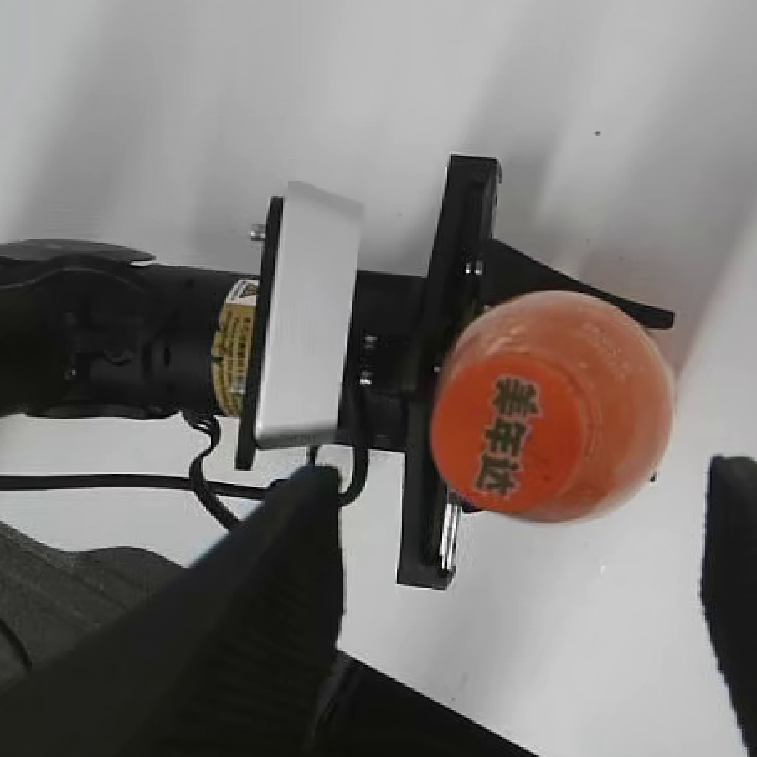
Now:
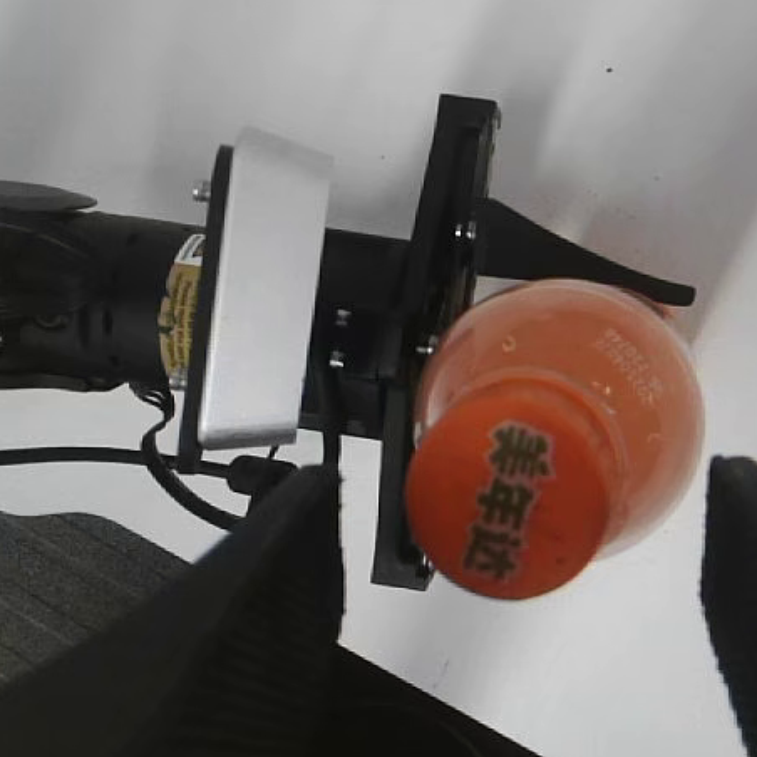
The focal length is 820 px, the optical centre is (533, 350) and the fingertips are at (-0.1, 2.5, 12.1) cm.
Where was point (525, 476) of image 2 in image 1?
[520, 415]
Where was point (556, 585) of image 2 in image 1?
[545, 497]
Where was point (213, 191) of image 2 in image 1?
[268, 233]
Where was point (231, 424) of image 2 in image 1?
[282, 423]
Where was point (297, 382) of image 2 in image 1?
[337, 385]
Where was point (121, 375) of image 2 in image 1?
[176, 404]
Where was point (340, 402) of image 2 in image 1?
[368, 419]
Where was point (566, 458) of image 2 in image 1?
[550, 401]
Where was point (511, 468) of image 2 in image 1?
[509, 409]
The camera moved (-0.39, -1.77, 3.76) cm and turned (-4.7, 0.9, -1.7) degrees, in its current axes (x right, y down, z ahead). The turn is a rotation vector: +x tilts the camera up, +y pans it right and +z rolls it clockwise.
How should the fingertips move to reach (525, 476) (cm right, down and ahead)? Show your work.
Same point in image 1: (520, 415)
Lens distortion: small
Corrected for the turn = (520, 415) rotated by (4.7, -0.9, 1.7) degrees = (506, 347)
Disparity in y = 347 - 476 = -129 px
Pixels from centre = 347 - 350 = -3 px
Depth = (focal length × move down - pixels from centre × move ahead) / disparity = (820 × (-1.77) - (-3) × 3.76) / (-129) = (-1451.4 - (-11.28)) / (-129) = -1440.12 / (-129) = 11.2 cm
Right of the camera = (x - centre x) × depth / focal length = (525 - 533) × 11.2 / 820 = -0.1 cm
Down from the camera = (y - centre y) × depth / focal length = (476 - 350) × 11.2 / 820 = 1.7 cm
Offset = (right, down, depth) - fingertips = (-0.1, 1.7, 11.2) - (-0.1, 2.5, 12.1) = (0.0, -0.8, -0.9) cm
Would the fingertips close on that exact spot? maybe
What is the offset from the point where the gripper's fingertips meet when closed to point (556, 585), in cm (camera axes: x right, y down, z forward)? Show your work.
Same point in image 1: (545, 497)
Lens distortion: small
Corrected for the turn = (545, 497) rotated by (4.7, -0.9, 1.7) degrees = (529, 429)
Disparity in y = 429 - 585 = -156 px
Pixels from centre = 429 - 350 = 79 px
Depth = (focal length × move down - pixels from centre × move ahead) / disparity = (820 × (-1.77) - 79 × 3.76) / (-156) = (-1451.4 - 297.04) / (-156) = -1748.44 / (-156) = 11.2 cm
Right of the camera = (x - centre x) × depth / focal length = (556 - 533) × 11.2 / 820 = 0.3 cm
Down from the camera = (y - centre y) × depth / focal length = (585 - 350) × 11.2 / 820 = 3.2 cm
Offset = (right, down, depth) - fingertips = (0.3, 3.2, 11.2) - (-0.1, 2.5, 12.1) = (0.4, 0.7, -0.9) cm
Would the fingertips close on that exact spot? yes
